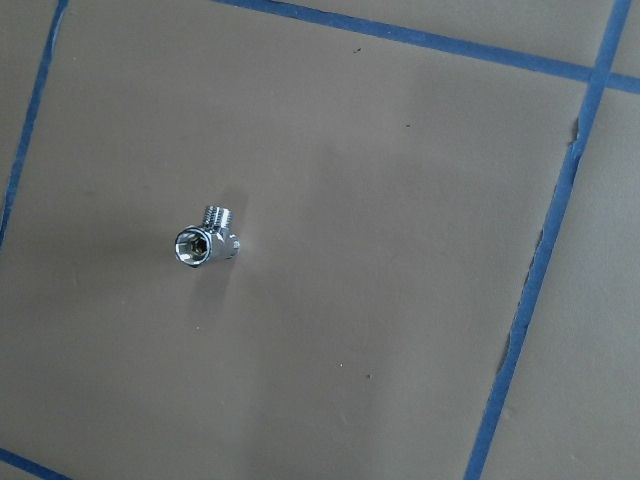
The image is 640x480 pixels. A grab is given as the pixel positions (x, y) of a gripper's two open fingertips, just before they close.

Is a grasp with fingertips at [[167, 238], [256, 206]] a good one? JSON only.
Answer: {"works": true}

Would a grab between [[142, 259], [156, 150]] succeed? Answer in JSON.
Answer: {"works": false, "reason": "misses"}

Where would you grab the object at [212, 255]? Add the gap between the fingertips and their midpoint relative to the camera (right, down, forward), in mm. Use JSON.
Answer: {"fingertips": [[178, 188], [244, 287]], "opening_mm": 83, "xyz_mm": [-75, -1, 314]}

